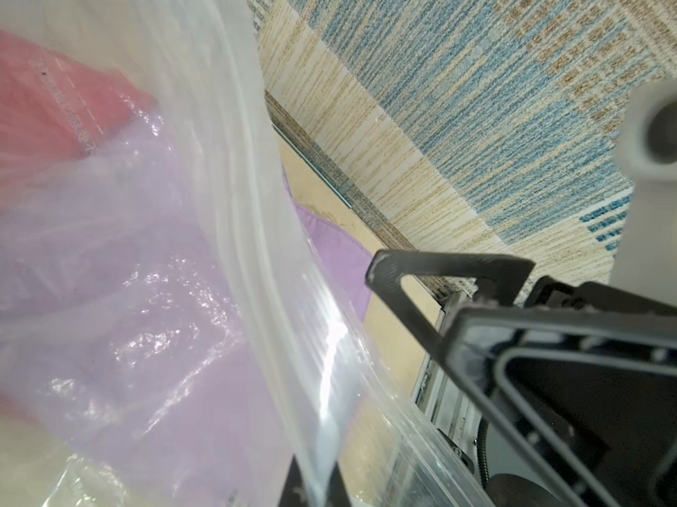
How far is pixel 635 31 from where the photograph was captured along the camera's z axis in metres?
0.314

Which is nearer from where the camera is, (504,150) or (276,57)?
(504,150)

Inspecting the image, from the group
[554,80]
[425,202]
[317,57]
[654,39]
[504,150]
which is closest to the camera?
[654,39]

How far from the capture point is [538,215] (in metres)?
0.439

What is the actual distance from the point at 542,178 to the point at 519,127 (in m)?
0.062

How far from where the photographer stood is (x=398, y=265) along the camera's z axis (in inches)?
6.63

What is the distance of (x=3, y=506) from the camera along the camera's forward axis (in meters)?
0.205

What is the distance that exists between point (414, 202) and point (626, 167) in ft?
1.166

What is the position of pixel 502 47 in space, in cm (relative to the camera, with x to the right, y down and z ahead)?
(15.7, -18.6, 36.2)

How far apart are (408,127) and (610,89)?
19.3cm

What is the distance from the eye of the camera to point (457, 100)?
0.407 m

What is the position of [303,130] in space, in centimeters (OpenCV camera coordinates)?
(-5.4, -16.8, 52.5)

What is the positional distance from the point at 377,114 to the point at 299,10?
0.481ft

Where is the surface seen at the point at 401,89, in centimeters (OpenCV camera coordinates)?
(7.2, -17.9, 42.9)

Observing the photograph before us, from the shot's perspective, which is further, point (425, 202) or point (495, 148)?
point (425, 202)

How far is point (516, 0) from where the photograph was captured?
1.106 feet

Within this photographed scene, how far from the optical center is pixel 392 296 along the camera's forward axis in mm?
171

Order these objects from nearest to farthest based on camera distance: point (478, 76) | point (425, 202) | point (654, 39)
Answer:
point (654, 39)
point (478, 76)
point (425, 202)

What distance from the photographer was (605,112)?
1.160ft

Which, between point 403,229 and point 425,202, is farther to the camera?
point 403,229

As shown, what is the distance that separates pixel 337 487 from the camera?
7.7 centimetres

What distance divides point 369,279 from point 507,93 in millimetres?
312

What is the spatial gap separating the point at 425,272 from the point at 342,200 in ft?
1.078
